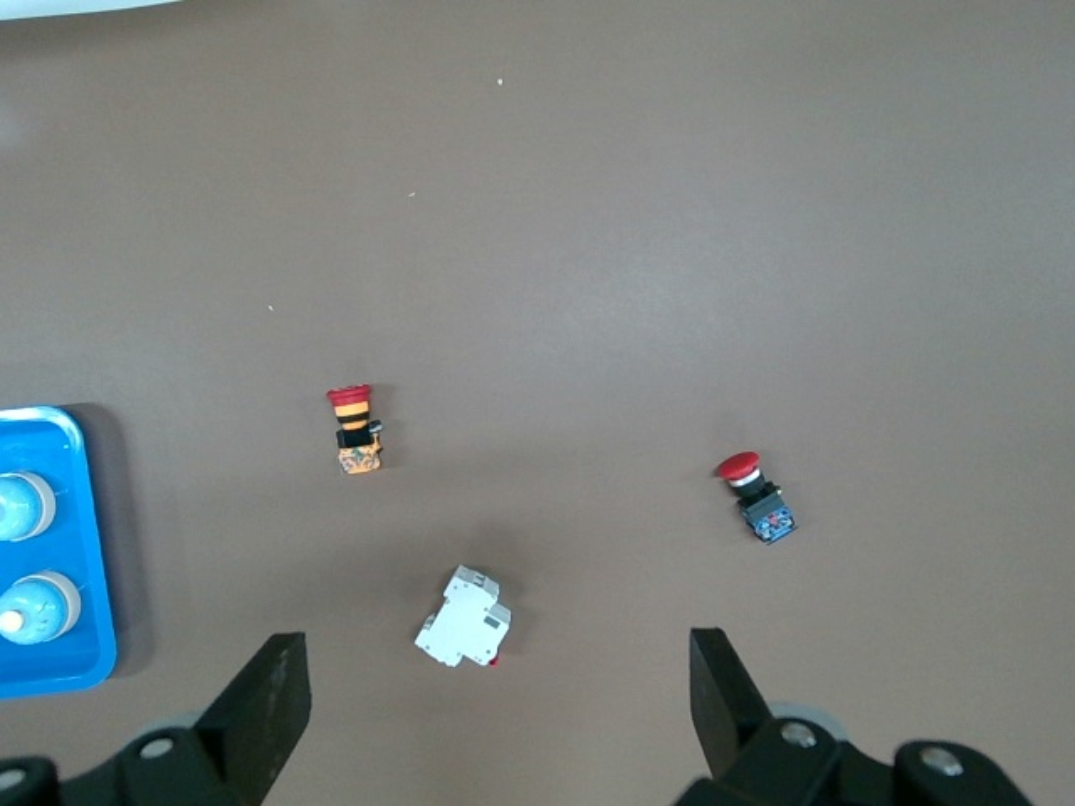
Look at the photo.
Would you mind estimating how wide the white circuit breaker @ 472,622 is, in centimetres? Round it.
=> Best guess: 6 centimetres.
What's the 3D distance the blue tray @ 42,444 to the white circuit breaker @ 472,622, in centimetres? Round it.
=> 44 centimetres or so.
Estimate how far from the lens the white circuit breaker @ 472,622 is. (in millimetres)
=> 580 millimetres from the camera.
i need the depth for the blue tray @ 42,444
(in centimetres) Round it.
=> It's roughly 61 centimetres from the lens.
